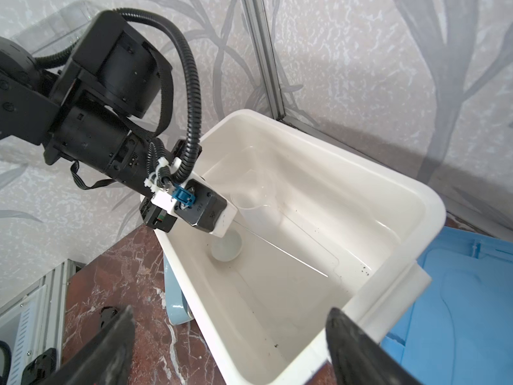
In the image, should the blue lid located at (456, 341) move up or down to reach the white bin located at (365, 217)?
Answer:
up
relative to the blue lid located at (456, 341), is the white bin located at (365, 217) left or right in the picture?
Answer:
left
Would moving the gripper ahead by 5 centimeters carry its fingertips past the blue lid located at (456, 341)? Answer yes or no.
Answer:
No
